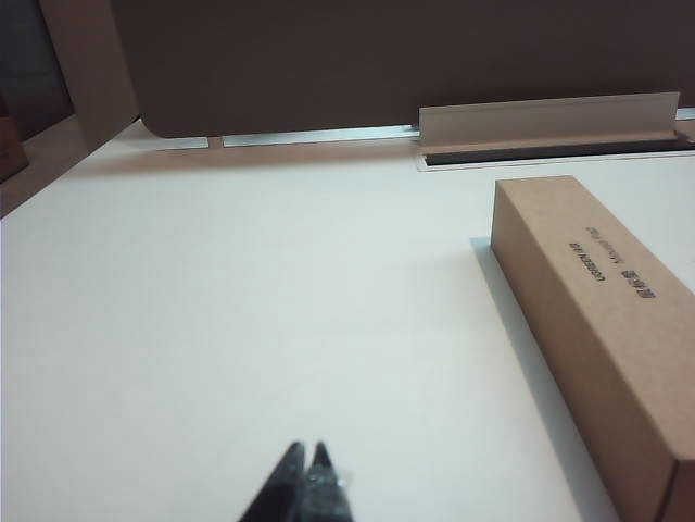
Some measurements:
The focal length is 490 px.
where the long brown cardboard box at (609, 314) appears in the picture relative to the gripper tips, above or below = above
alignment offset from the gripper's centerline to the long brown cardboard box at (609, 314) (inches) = right: 5.6, down: 2.8
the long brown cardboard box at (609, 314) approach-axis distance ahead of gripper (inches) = 6.0
